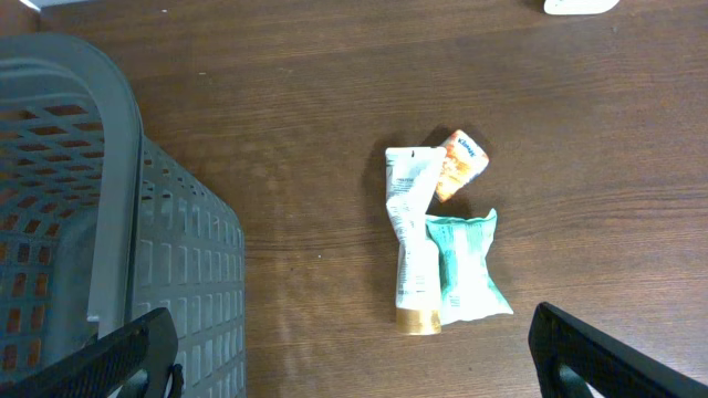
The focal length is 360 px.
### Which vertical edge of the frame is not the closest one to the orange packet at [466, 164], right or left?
Left

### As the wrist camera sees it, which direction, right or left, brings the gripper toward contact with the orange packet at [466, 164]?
Right

